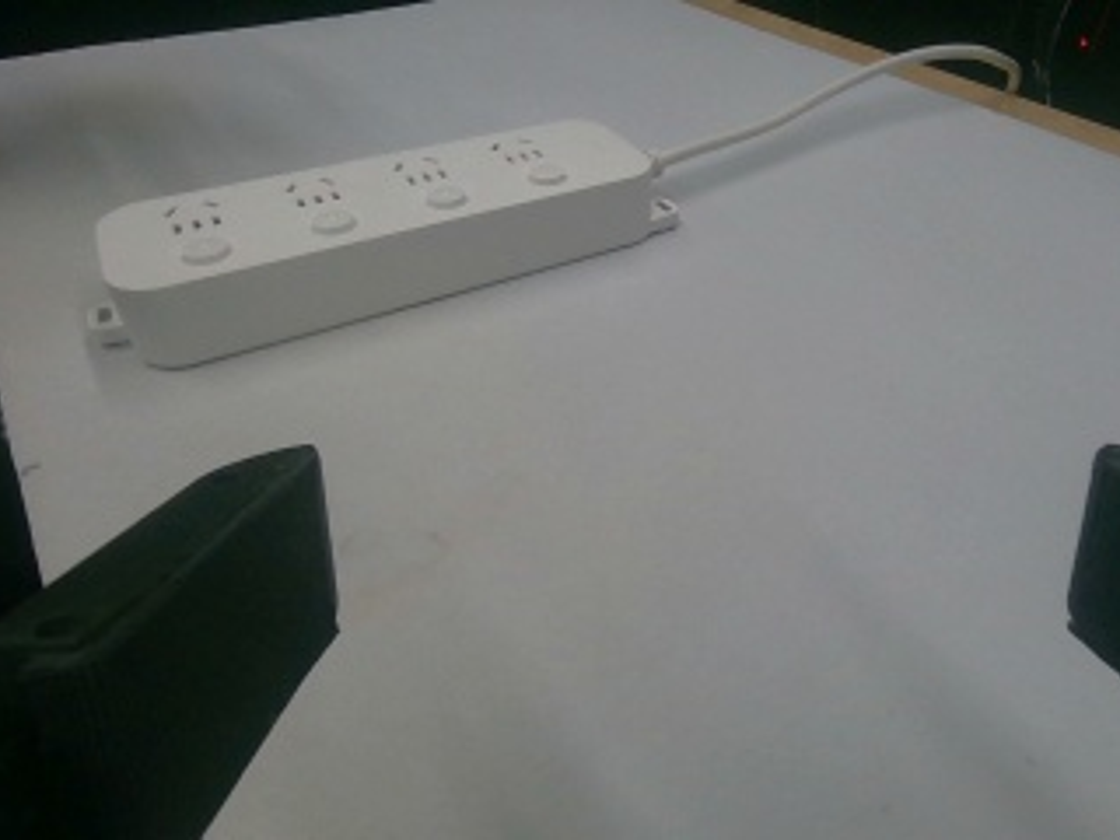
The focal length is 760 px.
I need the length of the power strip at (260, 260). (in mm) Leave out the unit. 191
